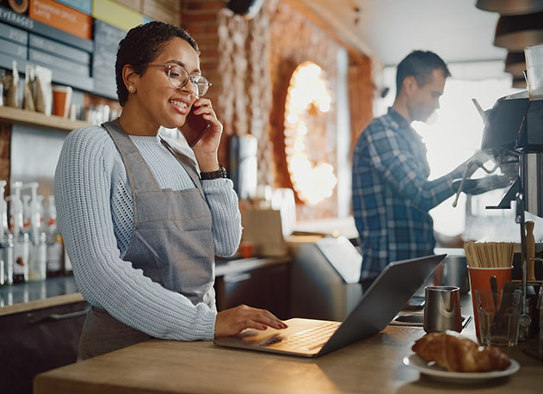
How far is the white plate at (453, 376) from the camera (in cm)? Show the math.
Edges: (404, 364), (518, 370)
Actual span ≈ 19.2 cm
Span in the image = sqrt((518 - 404)^2 + (370 - 364)^2) = 114 px
Focal length ≈ 610 px
Distance from the camera = focal length * actual span / span in the image = 610 * 19.2 / 114 = 102.7 cm
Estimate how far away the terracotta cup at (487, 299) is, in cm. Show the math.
Edges: (481, 267), (480, 341)
Actual span ≈ 17.8 cm
Span in the image = sqrt((481 - 480)^2 + (341 - 267)^2) = 74 px
Distance from the camera = focal length * actual span / span in the image = 610 * 17.8 / 74 = 146.7 cm
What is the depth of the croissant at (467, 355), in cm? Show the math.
Edges: (413, 343), (508, 367)
Actual span ≈ 16.7 cm
Span in the image = sqrt((508 - 413)^2 + (367 - 343)^2) = 98 px
Distance from the camera = focal length * actual span / span in the image = 610 * 16.7 / 98 = 103.9 cm
